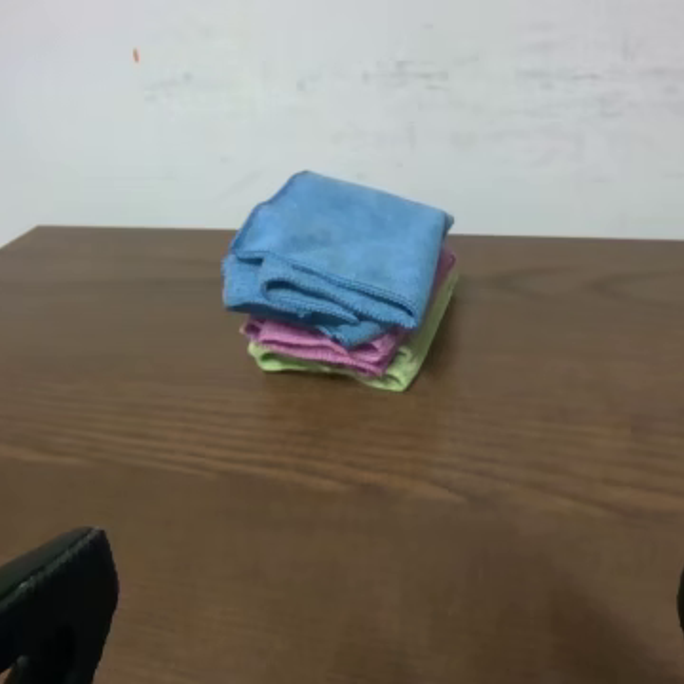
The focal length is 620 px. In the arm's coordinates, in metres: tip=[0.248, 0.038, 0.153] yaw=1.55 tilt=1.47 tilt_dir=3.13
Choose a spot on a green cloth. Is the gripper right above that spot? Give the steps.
Green cloth: pixel (276, 361)
Where the gripper would land: below the image
Error right in the image ~ -0.086 m
Error up in the image ~ 0.290 m
Image right, in the arm's axes = (cos(yaw), sin(yaw)) = (cos(1.55), sin(1.55)) = (0.021, 1.000)
Image up, in the arm's axes = (-sin(yaw), cos(yaw)) = (-1.000, 0.021)
Move = error right * image right + error up * image up = -0.086 * (0.021, 1.000) + 0.290 * (-1.000, 0.021) = (-0.292, -0.080) m
New position = tip + move = (0.248, 0.038) + (-0.292, -0.080) = (-0.044, -0.042) m
Length of the move = sqrt((-0.292)**2 + (-0.080)**2) = 0.303 m
Lined up (within 0.02 m)? 0.303 >= 0.02, so no
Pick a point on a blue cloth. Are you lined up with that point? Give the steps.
Blue cloth: pixel (331, 263)
Where the gripper would land: below the image
Error right in the image ~ -0.040 m
Error up in the image ~ 0.281 m
Image right, in the arm's axes = (cos(yaw), sin(yaw)) = (cos(1.55), sin(1.55)) = (0.021, 1.000)
Image up, in the arm's axes = (-sin(yaw), cos(yaw)) = (-1.000, 0.021)
Move = error right * image right + error up * image up = -0.040 * (0.021, 1.000) + 0.281 * (-1.000, 0.021) = (-0.282, -0.034) m
New position = tip + move = (0.248, 0.038) + (-0.282, -0.034) = (-0.034, 0.004) m
Length of the move = sqrt((-0.282)**2 + (-0.034)**2) = 0.284 m
Lined up (within 0.02 m)? 0.284 >= 0.02, so no
